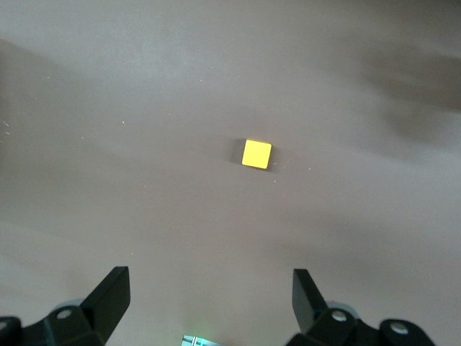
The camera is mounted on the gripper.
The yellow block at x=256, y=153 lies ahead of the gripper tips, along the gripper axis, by 16 inches.
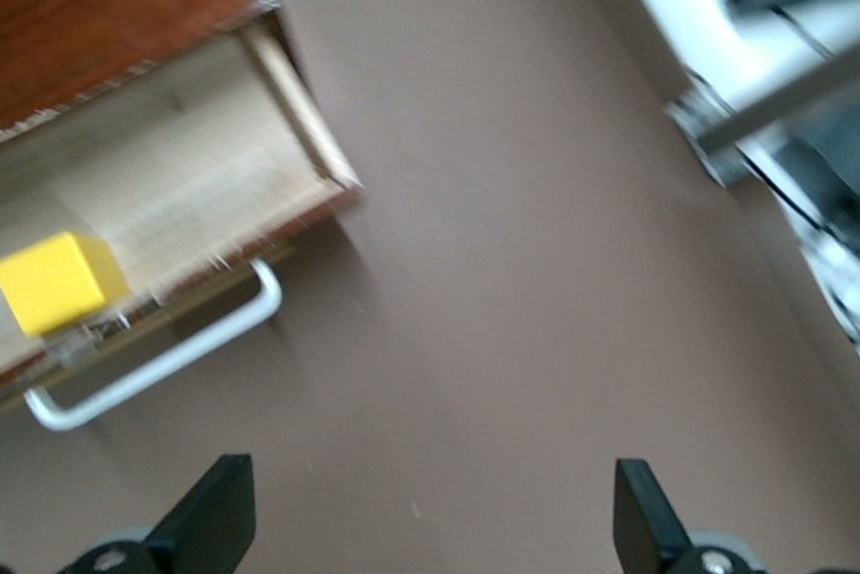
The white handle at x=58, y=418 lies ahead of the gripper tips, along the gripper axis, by 8 inches.
